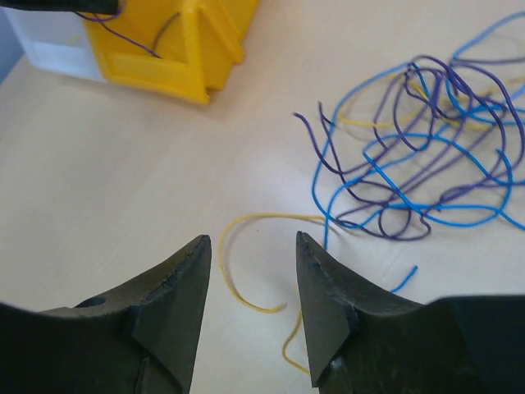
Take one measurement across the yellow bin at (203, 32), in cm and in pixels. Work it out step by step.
True size ≈ 12.5 cm
Opposite edges: (93, 51), (243, 51)
Size in pixels = 243 - 93 = 150 px
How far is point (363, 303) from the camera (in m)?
0.071
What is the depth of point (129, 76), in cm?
27.7
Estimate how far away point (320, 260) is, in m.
0.106
